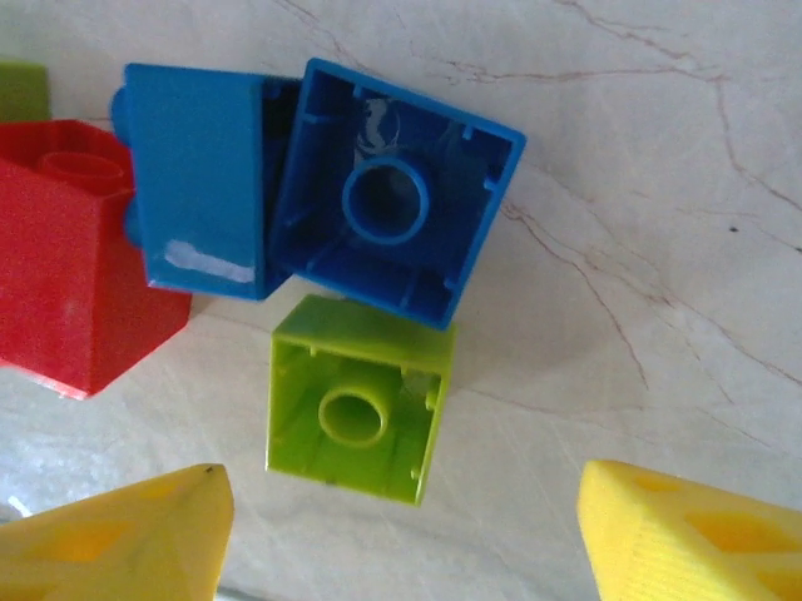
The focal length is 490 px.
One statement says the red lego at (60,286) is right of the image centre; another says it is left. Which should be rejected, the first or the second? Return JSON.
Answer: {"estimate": "the first"}
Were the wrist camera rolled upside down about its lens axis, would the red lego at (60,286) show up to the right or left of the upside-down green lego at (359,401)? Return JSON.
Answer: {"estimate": "right"}
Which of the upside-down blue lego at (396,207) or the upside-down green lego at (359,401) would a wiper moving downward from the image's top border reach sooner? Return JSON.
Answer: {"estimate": "the upside-down blue lego"}
